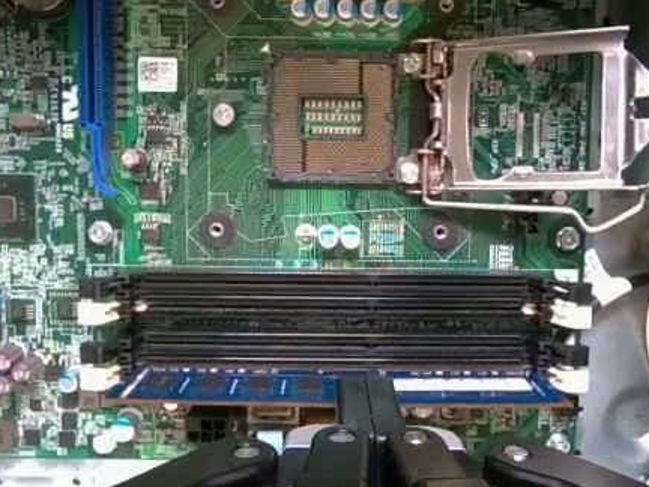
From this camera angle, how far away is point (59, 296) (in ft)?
0.661

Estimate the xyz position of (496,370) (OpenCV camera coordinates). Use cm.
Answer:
(5.7, 4.2, 19.6)

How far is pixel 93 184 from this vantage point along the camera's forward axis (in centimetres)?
19.7

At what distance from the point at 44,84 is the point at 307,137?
0.290ft

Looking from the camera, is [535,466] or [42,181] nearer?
[535,466]

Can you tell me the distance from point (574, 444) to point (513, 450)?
12.7cm

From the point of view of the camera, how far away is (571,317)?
187 mm

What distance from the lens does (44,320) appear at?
0.664 ft

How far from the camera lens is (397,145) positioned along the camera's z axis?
0.197 m

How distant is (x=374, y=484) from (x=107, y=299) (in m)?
0.107

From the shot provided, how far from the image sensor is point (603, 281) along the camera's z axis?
20.5 centimetres

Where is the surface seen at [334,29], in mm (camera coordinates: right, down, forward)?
(3, -70, 193)

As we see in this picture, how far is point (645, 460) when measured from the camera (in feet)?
0.722

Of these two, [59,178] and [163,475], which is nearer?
[163,475]

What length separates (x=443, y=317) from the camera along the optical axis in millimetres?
198

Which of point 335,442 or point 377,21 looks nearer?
point 335,442

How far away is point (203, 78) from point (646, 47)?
140mm

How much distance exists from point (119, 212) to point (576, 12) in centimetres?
16.6

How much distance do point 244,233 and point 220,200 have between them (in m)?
0.014

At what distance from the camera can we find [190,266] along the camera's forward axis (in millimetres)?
200

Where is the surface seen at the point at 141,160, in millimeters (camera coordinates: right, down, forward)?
(-60, -28, 195)
